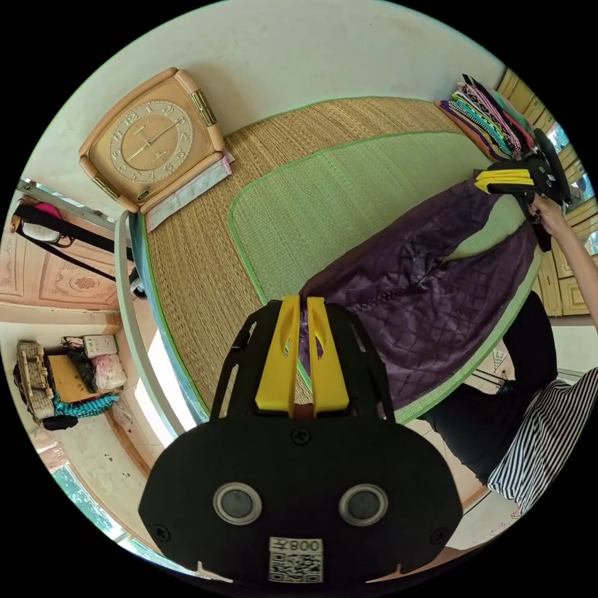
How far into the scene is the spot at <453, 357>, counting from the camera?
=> ~32.1 cm
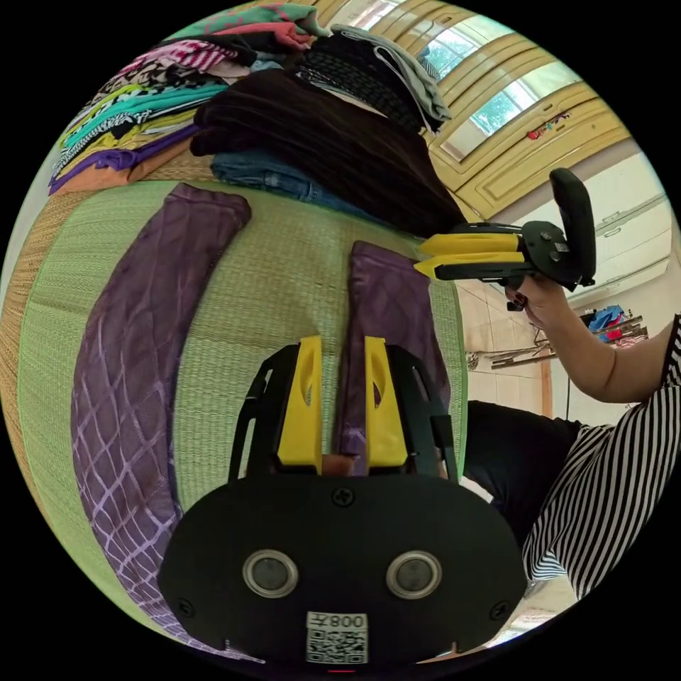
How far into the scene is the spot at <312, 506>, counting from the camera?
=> ~4.4 cm
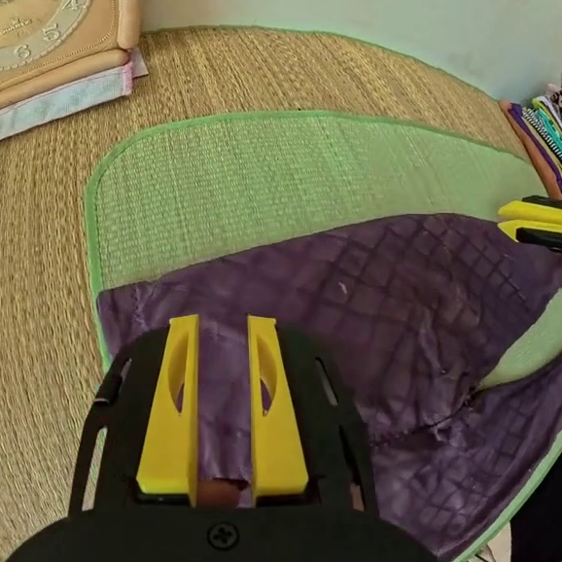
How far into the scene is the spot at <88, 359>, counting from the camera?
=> ~20.9 cm
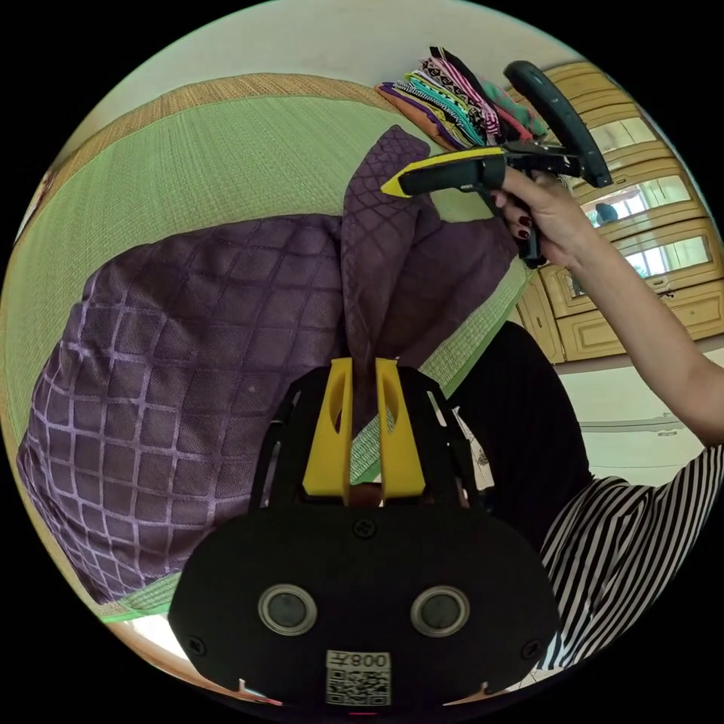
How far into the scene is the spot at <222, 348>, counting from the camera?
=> ~12.8 cm
